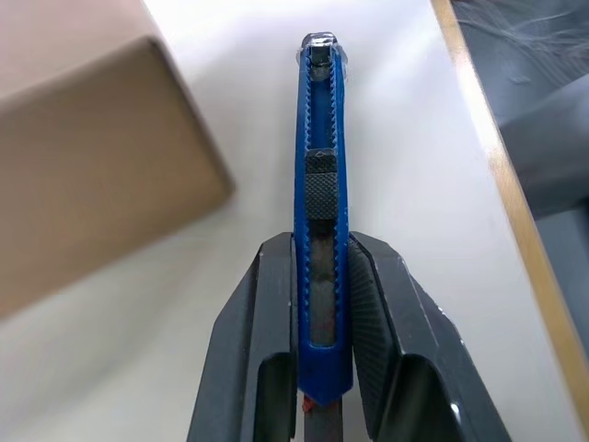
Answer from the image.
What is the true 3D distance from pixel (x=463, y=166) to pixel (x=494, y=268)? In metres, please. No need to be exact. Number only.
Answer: 0.04
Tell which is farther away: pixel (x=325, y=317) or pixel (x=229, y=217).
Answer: pixel (x=229, y=217)
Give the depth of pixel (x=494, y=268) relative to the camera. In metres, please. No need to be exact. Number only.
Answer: 0.11
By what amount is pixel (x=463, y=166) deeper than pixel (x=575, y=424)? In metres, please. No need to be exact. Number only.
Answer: 0.04
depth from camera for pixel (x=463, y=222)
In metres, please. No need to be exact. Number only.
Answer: 0.12
